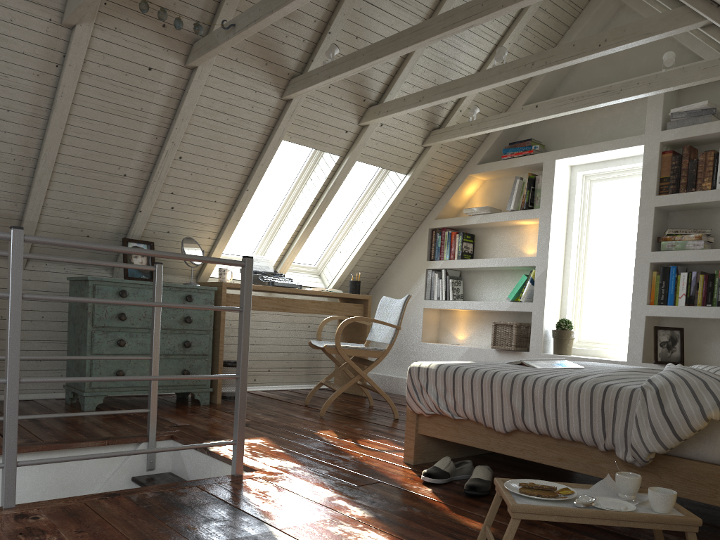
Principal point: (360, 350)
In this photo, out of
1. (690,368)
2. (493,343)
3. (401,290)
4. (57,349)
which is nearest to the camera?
(690,368)

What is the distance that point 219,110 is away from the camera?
3511 millimetres

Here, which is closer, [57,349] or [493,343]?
[57,349]

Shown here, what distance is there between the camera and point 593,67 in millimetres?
4224

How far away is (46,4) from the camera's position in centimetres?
274

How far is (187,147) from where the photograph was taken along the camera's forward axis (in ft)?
11.9

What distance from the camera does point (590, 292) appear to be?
4389 millimetres

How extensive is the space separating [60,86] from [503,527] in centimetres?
285

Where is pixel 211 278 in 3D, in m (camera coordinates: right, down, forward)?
(-1.10, -0.53, 4.58)

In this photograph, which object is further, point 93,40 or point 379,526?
point 93,40

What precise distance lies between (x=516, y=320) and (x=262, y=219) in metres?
2.06

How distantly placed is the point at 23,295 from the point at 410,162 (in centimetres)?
324

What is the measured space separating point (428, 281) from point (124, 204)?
95.1 inches

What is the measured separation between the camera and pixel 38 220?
11.7ft

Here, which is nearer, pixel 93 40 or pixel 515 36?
pixel 93 40

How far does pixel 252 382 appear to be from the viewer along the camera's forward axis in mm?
4877

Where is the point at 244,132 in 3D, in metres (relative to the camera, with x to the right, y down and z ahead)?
(-0.69, -1.30, 3.70)

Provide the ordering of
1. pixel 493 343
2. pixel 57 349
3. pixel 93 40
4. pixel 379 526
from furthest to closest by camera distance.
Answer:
1. pixel 493 343
2. pixel 57 349
3. pixel 93 40
4. pixel 379 526

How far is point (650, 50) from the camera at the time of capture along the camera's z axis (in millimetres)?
3934

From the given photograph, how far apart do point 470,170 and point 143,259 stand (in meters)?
2.51

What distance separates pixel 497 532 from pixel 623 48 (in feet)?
7.23

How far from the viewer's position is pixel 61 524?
1.71 metres

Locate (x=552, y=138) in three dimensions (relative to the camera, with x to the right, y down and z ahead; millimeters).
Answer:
(1384, -1528, 4452)
